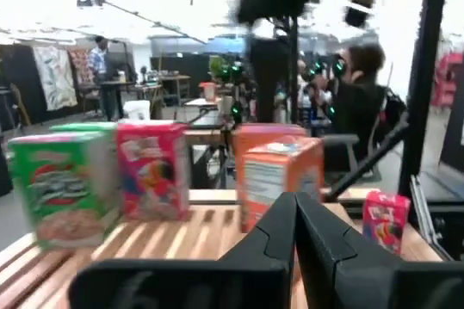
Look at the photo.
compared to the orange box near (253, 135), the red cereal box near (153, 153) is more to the left in this shot.
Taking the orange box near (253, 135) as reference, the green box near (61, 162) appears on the left side in the photo.
